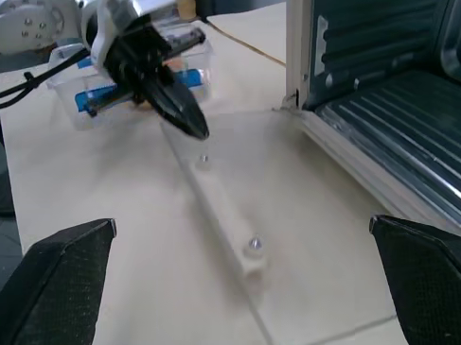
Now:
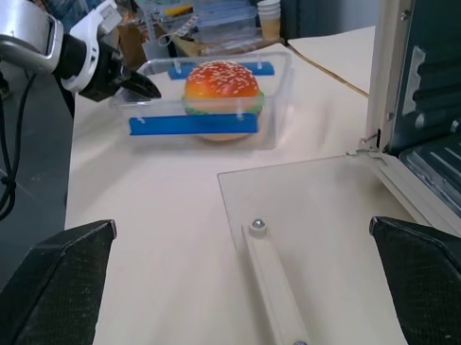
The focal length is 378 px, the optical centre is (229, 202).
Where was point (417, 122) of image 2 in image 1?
[327, 81]
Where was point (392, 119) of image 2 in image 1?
[306, 80]
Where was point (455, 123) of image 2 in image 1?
[357, 81]
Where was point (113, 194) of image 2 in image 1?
[58, 171]
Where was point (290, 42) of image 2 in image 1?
[208, 18]
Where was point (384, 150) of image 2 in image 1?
[303, 107]
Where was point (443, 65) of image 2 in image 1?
[343, 31]
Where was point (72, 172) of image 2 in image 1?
[10, 155]
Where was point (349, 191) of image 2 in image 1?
[277, 146]
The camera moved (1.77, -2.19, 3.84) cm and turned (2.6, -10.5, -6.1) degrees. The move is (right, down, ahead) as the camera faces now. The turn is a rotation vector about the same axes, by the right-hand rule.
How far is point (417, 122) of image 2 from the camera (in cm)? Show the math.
Match in image 1: (327, 81)
Lens distortion: small
Corrected for the turn = (327, 81) rotated by (-2.6, 10.5, 6.1) degrees = (416, 107)
Parallax in y = 107 − 122 = -15 px
Pixels from centre = 107 − 202 = -95 px
Depth = (focal length × move down − pixels from centre × move ahead) ÷ parallax = (378 × (-2.19) − (-95) × 3.84) ÷ (-15) = (-827.82 − (-364.8)) ÷ (-15) = -463.02 ÷ (-15) = 30.9 cm
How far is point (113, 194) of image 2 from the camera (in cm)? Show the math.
Match in image 1: (58, 171)
Lens distortion: small
Corrected for the turn = (58, 171) rotated by (-2.6, 10.5, 6.1) degrees = (139, 176)
Parallax in x = 139 − 113 = 26 px
Pixels from centre = 139 − 229 = -90 px
Depth = (focal length × move right − pixels from centre × move ahead) ÷ parallax = (378 × 1.77 − (-90) × 3.84) ÷ 26 = (669.06 − (-345.6)) ÷ 26 = 1014.66 ÷ 26 = 39.0 cm
